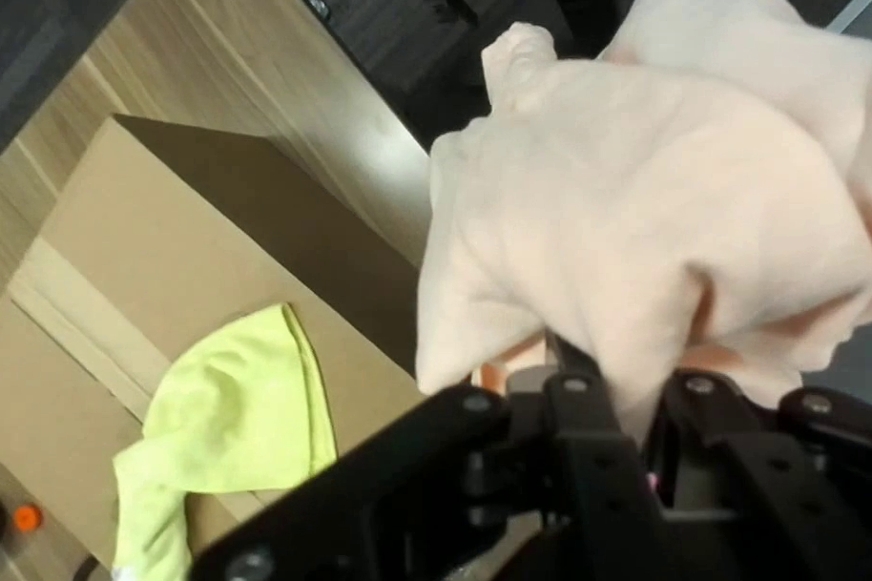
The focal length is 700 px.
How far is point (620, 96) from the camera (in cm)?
13.8
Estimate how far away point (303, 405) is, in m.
0.602
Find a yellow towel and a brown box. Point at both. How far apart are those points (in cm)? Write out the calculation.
Yellow towel: at (237, 427), depth ~ 60.6 cm
Brown box: at (195, 235), depth ~ 62.2 cm
Offset in the image plane ~ 17.3 cm
Depth offset = 62.2 - 60.6 = 1.6 cm
Straight-line distance = sqrt(offset in the image plane**2 + depth offset**2) = sqrt(17.3**2 + 1.6**2) = 17.4 cm
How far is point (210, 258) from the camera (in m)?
0.620
